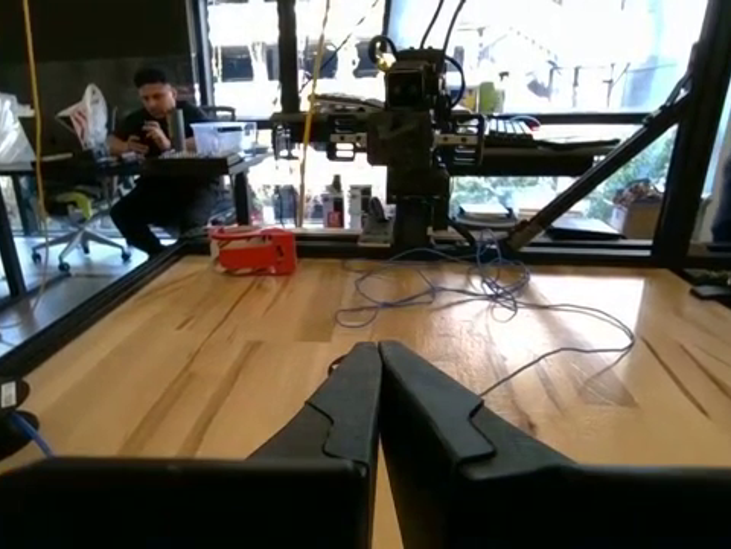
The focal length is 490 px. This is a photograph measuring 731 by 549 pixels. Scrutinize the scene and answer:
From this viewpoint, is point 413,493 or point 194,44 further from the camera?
point 194,44

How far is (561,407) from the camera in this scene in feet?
1.367

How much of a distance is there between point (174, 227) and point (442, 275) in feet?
7.491

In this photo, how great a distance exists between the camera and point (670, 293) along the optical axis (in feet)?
2.196

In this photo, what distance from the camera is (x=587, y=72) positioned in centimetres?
333.4

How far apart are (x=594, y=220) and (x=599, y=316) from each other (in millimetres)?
353

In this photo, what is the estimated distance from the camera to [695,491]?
0.116ft

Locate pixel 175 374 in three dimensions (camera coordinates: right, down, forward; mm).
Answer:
(-180, 95, 452)

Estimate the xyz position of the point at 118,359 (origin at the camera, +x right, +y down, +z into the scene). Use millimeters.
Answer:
(-252, 86, 478)

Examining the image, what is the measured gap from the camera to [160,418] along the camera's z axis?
38.7 cm

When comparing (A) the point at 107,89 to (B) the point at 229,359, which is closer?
(B) the point at 229,359

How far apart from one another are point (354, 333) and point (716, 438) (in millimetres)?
320

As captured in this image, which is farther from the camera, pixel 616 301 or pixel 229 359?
pixel 616 301

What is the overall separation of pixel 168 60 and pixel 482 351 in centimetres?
287.0

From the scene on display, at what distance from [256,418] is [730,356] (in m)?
0.460

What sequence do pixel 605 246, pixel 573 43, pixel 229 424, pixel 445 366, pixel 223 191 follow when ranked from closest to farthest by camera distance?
1. pixel 229 424
2. pixel 445 366
3. pixel 605 246
4. pixel 223 191
5. pixel 573 43

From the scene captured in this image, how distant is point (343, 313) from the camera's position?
59.1cm

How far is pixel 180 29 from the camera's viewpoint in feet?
8.802

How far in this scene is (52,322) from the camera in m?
0.511

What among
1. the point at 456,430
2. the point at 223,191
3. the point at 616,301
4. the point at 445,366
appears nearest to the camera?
the point at 456,430

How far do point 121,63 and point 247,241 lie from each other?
8.804ft

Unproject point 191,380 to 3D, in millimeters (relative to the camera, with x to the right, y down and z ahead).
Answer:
(-162, 98, 443)

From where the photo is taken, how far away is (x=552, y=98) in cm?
339.6
